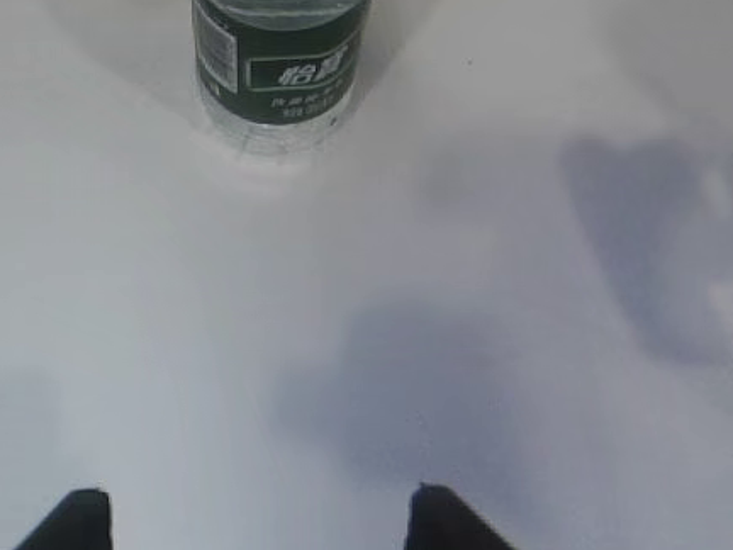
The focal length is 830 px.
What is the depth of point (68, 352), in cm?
30.5
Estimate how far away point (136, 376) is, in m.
0.302
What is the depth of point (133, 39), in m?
0.345
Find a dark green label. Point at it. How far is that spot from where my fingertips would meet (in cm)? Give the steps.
Where the fingertips would meet: at (258, 548), depth ≈ 12.0 cm
Dark green label: at (274, 77), depth ≈ 27.3 cm
Forward = object depth − fingertip depth = 27.3 − 12.0 = 15.3 cm
Right of the fingertips ≈ 0.8 cm
Down from the fingertips ≈ -11.4 cm
Distance = √(forward² + right² + down²) = √(15.3² + 0.8² + (-11.4)²) = 19.1 cm
